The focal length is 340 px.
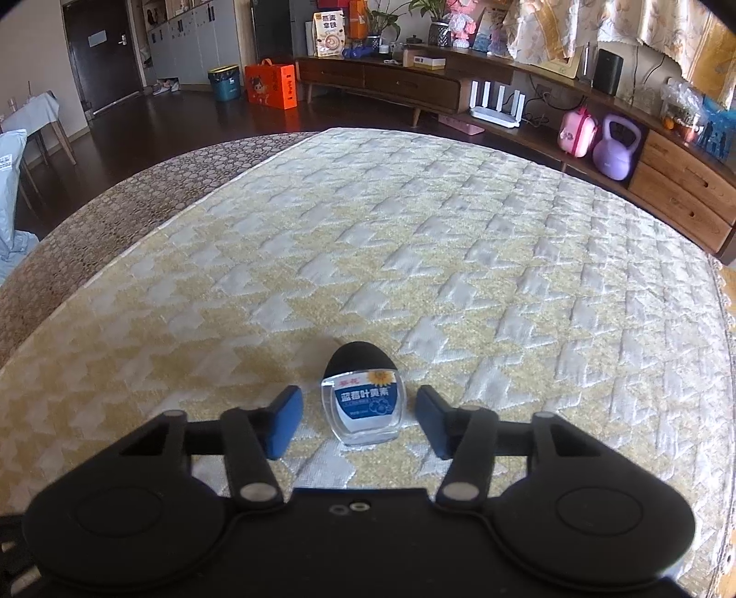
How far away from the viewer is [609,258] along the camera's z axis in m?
0.236

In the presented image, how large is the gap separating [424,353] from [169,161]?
421 mm

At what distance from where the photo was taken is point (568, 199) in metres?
0.291

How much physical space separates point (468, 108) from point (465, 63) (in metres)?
0.237

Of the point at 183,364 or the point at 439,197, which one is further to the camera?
the point at 439,197

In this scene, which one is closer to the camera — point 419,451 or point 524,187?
point 419,451

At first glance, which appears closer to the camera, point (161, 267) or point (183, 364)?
point (183, 364)

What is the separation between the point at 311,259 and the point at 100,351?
6.47 inches

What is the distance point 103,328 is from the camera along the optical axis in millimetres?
195

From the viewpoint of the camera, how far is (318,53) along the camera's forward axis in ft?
5.290

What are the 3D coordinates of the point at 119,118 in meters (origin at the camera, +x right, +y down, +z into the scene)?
(-2.692, -2.174, 2.621)

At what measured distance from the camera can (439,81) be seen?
129.5 centimetres

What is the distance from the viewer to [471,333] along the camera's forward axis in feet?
0.627

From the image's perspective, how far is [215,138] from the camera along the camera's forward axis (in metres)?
1.671

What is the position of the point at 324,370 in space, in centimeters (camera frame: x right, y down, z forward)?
(-1.8, 2.8, 16.7)

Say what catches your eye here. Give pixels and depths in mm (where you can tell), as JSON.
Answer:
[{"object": "quilted bed", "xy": [415, 239], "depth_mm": 245}, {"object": "little clear bottle", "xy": [363, 404]}]

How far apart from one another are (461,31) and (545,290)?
1753 millimetres

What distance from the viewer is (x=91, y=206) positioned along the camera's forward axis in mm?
322
